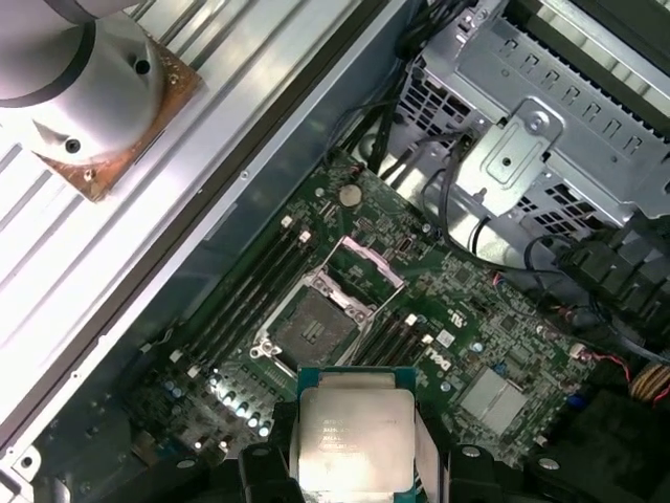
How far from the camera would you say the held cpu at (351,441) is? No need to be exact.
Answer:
Roughly 15 cm.
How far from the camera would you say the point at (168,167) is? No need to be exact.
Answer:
Roughly 40 cm.
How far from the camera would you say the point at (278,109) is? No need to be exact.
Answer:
Roughly 22 cm.
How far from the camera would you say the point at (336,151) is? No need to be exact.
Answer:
Roughly 38 cm.
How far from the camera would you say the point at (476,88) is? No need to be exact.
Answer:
Roughly 30 cm.
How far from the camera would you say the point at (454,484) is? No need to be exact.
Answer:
Roughly 10 cm.
